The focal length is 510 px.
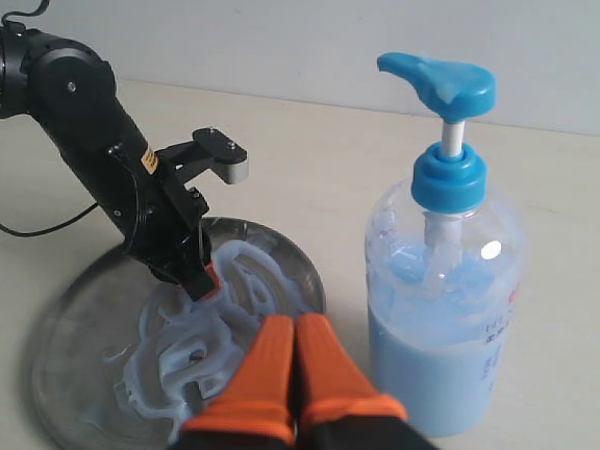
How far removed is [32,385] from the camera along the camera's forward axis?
16.56 inches

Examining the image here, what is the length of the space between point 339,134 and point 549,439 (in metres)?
0.41

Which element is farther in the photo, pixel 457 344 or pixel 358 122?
pixel 358 122

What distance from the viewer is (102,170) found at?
347 millimetres

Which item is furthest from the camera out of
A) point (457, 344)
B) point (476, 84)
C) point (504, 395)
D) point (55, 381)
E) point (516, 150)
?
point (516, 150)

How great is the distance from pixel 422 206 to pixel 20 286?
0.44 metres

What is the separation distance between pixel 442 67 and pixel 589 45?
1.284 ft

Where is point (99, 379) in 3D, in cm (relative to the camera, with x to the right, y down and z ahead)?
(-16.5, 12.7, 42.4)

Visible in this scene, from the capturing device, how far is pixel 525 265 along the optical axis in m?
0.47

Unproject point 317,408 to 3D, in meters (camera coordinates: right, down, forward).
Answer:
(0.003, 0.028, 0.081)

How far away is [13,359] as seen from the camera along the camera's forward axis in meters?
0.46

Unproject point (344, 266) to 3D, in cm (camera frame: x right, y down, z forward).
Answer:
(4.2, 3.9, 49.5)

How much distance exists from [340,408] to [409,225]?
203 mm

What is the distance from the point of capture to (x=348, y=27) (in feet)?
2.01

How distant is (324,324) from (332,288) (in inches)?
14.61

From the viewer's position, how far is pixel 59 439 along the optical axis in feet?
1.27

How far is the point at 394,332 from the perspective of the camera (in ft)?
1.00

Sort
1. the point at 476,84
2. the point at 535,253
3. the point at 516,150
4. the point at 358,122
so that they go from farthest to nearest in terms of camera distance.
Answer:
1. the point at 358,122
2. the point at 516,150
3. the point at 535,253
4. the point at 476,84

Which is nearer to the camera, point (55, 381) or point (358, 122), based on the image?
point (55, 381)

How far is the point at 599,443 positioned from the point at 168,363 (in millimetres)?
319

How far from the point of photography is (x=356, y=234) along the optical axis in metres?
0.52

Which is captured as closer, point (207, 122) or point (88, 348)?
point (88, 348)

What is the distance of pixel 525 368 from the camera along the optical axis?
401 mm
